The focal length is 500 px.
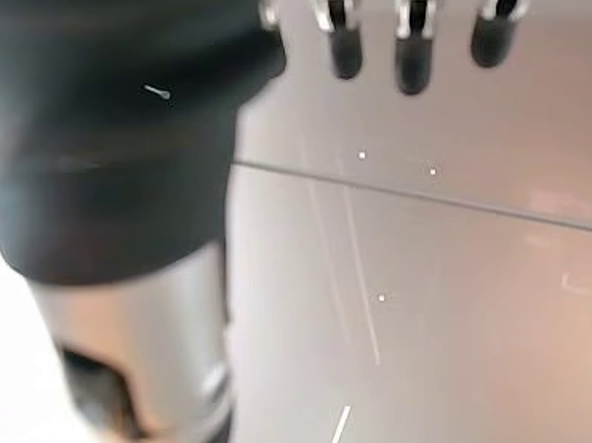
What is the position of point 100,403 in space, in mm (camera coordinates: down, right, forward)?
(31, -33, 92)

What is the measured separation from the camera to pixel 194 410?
0.319 feet

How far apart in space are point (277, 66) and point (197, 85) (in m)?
0.01

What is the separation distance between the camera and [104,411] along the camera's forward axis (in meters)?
0.09

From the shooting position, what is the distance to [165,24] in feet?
0.21

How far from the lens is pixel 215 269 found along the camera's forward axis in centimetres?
9.1

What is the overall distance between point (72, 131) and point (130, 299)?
0.03 m

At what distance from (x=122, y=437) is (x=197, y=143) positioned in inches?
2.23

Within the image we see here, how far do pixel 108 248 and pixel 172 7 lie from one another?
3.7cm

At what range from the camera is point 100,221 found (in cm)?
7.6

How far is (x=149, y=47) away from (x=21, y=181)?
0.03 m

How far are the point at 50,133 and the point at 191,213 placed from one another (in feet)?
0.07

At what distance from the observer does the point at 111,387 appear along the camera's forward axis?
91 millimetres

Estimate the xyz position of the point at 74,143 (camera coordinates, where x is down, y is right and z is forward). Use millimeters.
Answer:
(-10, -29, 69)

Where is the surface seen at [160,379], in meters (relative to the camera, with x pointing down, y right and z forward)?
(0.027, -0.023, 0.092)

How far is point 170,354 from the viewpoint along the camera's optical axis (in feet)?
0.30

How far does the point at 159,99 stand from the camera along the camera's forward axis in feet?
0.23

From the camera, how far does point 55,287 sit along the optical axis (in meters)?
0.08
